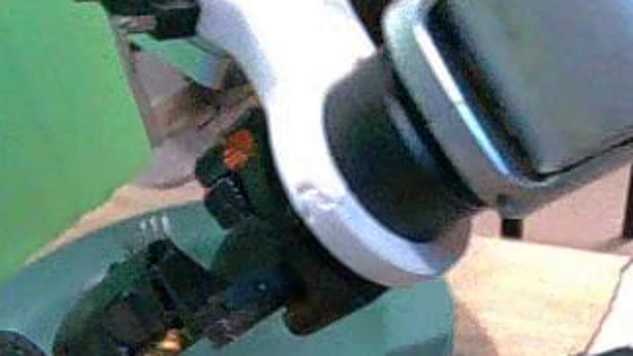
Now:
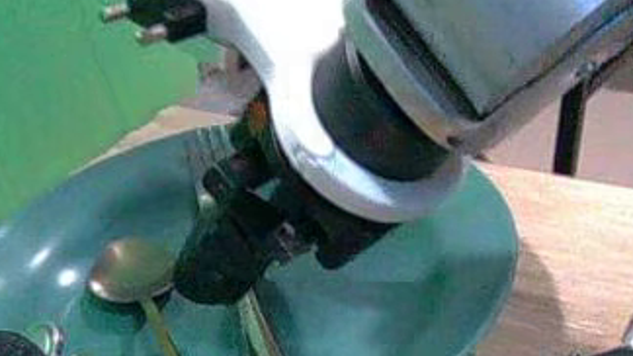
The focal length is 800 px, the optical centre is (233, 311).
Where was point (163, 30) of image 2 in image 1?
moved
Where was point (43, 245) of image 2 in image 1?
hidden
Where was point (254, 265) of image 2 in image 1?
moved
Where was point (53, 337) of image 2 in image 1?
out of view
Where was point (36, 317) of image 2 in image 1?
out of view
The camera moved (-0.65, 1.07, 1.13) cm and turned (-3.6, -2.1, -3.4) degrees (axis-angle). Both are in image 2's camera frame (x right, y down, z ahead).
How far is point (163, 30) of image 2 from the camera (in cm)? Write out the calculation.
Same point in image 1: it moved, so can't triangulate
Depth ≈ 24.1 cm
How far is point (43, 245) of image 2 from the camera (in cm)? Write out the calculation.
Same point in image 1: hidden, so can't triangulate
Depth ≈ 36.2 cm
